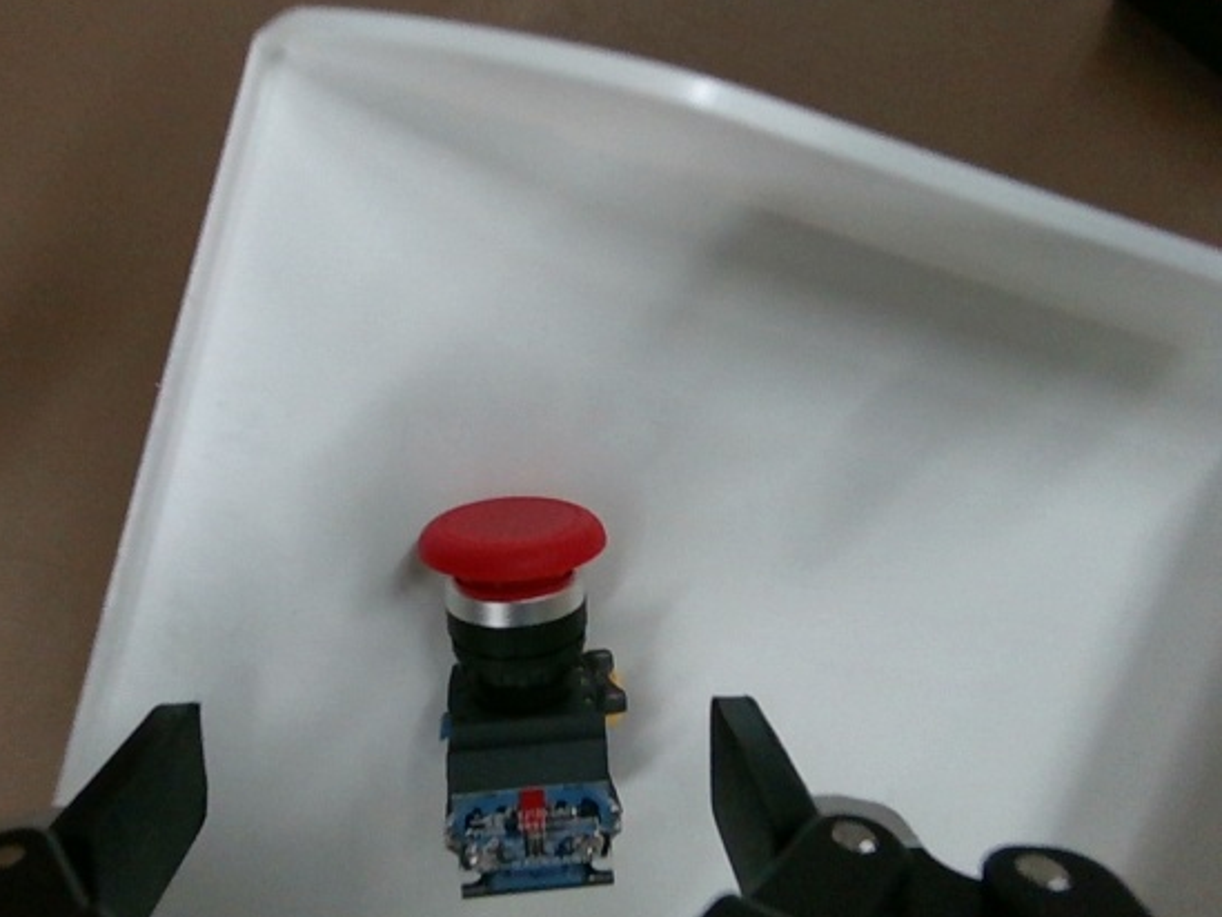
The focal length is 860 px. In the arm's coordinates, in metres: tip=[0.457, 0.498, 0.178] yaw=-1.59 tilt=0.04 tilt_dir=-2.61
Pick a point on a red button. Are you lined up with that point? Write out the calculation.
Red button: at (506, 548)
Going straight down, the gripper lands at: (461, 654)
Gap right in the picture ≈ 0.010 m
Gap up in the picture ≈ 0.025 m
Picture right, in the arm's axes = (cos(yaw), sin(yaw)) = (cos(-1.59), sin(-1.59)) = (-0.019, -1.000)
Picture up, in the arm's axes = (-sin(yaw), cos(yaw)) = (1.000, -0.019)
Move = gap right × picture right + gap up × picture up = 0.010 × (-0.019, -1.000) + 0.025 × (1.000, -0.019) = (0.025, -0.010) m
Target = tip + move = (0.457, 0.498) + (0.025, -0.010) = (0.482, 0.488) m
Length of the move = √(0.025² + (-0.010)²) = 0.027 m
Lined up (within 0.02 m)? 0.027 ≥ 0.02, so no
